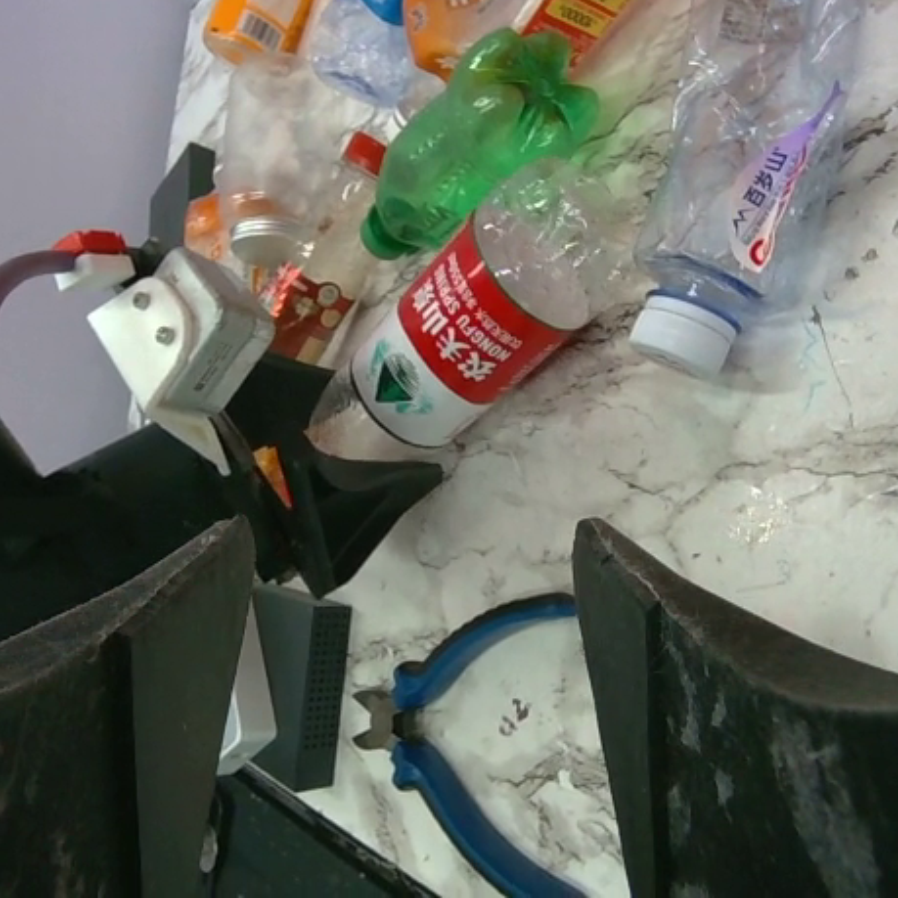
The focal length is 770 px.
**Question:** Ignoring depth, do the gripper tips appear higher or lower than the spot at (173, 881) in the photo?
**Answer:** higher

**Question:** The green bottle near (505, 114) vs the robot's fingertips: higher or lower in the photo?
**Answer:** higher

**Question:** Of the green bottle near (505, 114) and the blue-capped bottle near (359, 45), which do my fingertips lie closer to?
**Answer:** the green bottle

